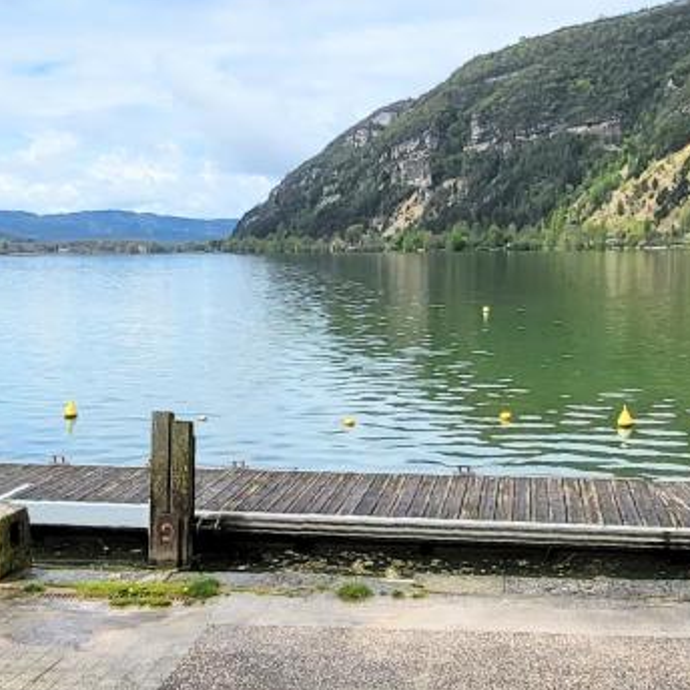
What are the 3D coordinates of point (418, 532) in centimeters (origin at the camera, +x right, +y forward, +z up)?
(102, 1403, -252)

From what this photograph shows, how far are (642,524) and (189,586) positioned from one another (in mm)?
6690

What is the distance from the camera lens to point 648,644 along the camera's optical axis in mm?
7948

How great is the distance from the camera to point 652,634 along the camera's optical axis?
26.8ft

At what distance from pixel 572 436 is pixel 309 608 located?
17912 millimetres

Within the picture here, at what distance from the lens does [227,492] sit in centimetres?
1641

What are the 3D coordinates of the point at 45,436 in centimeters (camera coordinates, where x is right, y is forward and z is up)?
(-810, 2952, -244)

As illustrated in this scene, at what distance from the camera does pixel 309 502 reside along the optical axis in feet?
51.6

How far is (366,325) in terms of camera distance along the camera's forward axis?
5806 cm

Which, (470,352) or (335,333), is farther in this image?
(335,333)

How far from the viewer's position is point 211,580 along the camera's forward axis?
991cm

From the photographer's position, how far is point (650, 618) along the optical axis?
8.58 m

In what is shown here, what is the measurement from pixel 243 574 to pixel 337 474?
7381 mm

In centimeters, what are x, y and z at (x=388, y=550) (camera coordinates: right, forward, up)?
(62, 1413, -277)

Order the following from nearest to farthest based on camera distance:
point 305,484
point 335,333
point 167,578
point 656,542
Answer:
1. point 167,578
2. point 656,542
3. point 305,484
4. point 335,333

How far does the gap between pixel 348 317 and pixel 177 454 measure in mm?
51817

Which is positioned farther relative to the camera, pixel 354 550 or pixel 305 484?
pixel 305 484

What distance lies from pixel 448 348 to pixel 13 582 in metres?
36.0

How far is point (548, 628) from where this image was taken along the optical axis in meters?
8.40

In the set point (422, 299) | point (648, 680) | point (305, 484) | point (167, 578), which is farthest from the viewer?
point (422, 299)

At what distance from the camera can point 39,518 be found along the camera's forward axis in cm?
1585

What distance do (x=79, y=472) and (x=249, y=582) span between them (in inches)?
379

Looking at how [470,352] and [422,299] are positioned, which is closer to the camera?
[470,352]
